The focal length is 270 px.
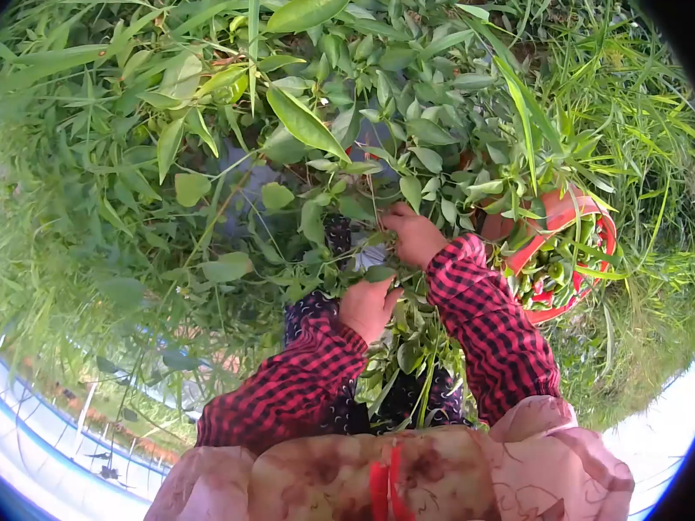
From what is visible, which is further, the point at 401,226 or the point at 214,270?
the point at 401,226

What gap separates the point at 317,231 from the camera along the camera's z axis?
0.478 meters

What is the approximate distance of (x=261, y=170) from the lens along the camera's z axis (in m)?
0.658

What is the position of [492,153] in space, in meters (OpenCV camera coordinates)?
(0.218, -0.156, 0.332)

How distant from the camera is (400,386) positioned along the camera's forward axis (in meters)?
0.479

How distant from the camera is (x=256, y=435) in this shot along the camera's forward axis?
0.734 ft

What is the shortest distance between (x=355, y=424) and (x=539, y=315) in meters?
0.490

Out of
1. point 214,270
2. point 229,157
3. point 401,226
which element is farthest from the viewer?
point 229,157

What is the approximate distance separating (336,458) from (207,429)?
14.2cm

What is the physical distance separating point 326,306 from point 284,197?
19.1cm

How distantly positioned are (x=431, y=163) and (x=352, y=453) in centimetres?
32.9

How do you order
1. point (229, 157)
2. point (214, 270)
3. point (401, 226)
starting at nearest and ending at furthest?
point (214, 270)
point (401, 226)
point (229, 157)

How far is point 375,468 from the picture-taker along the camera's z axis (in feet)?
0.416

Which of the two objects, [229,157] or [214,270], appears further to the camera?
[229,157]

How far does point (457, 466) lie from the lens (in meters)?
0.156

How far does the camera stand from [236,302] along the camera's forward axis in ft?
2.320

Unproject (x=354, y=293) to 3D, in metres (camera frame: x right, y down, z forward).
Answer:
(0.010, 0.043, 0.352)

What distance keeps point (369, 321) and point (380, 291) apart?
4.1 cm

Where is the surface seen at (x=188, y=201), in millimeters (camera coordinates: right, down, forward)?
(-227, -86, 330)

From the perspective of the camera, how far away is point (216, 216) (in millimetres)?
378

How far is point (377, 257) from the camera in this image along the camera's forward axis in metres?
0.817

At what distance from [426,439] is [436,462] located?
0.039m
